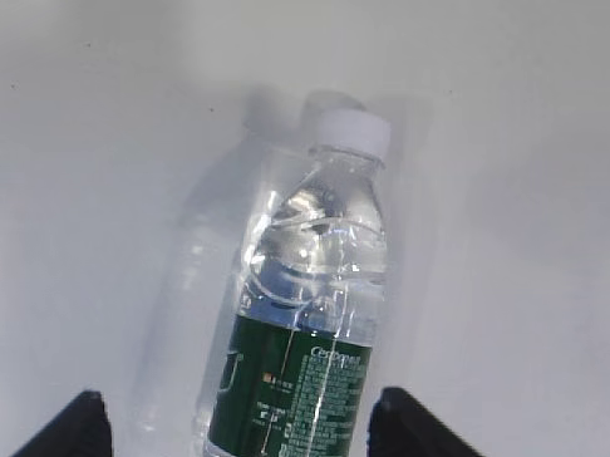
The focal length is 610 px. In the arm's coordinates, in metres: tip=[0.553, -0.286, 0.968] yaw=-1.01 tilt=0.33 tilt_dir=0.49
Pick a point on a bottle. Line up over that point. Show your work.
Bottle: pixel (304, 340)
Where the gripper would land: (222, 294)
Gap right in the image ≈ 0.030 m
Gap up in the image ≈ -0.011 m
Image right, in the arm's axes = (cos(yaw), sin(yaw)) = (cos(-1.01), sin(-1.01)) = (0.532, -0.847)
Image up, in the arm's axes = (-sin(yaw), cos(yaw)) = (0.847, 0.532)
Move = gap right × image right + gap up × image up = 0.030 × (0.532, -0.847) + (-0.011) × (0.847, 0.532) = (0.007, -0.031) m
New position = tip + move = (0.553, -0.286) + (0.007, -0.031) = (0.560, -0.317) m
Distance to move = √(0.007² + (-0.031)²) = 0.032 m
Lined up before the move (within 0.02 m)? 0.032 ≥ 0.02, so no
